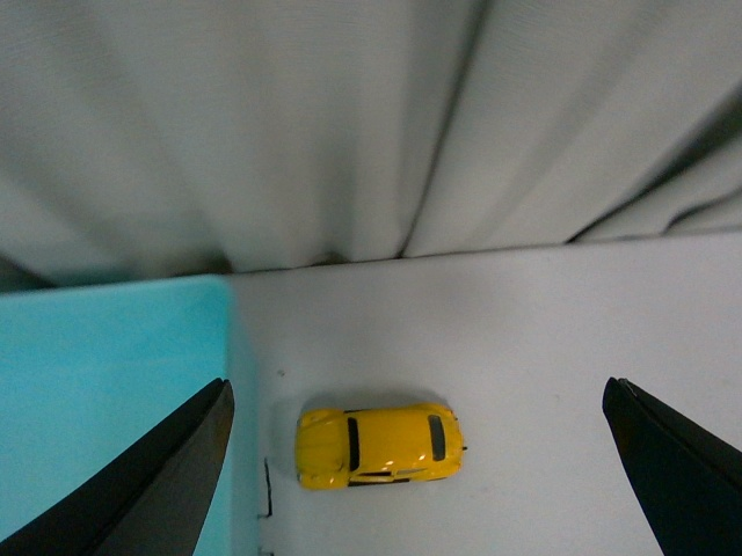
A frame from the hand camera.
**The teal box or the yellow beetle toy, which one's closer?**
The yellow beetle toy.

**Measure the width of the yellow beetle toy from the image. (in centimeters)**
4.1cm.

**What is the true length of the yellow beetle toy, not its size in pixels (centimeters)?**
10.1cm.

